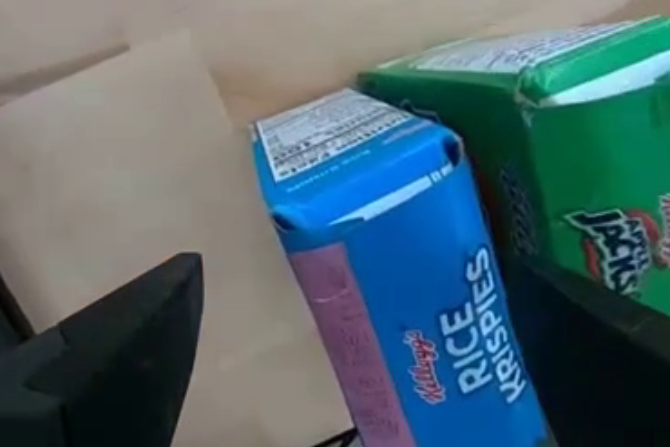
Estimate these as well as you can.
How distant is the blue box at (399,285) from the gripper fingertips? 0.007 meters
